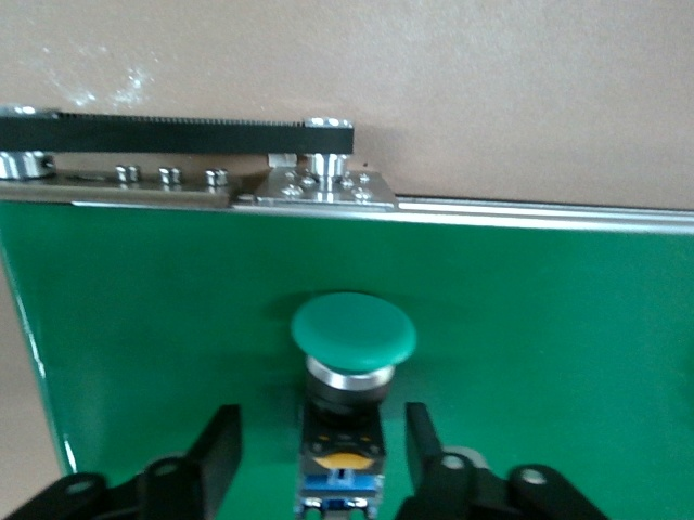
In this image, the depth of pixel 287,338 is roughly 154 millimetres.
From the viewpoint of this photo, pixel 203,312 is 148 millimetres away.
Relative to the camera, pixel 400,100 sits at a depth of 189 millimetres.
Along the camera's viewing axis, pixel 620,472 is 189 millimetres out.
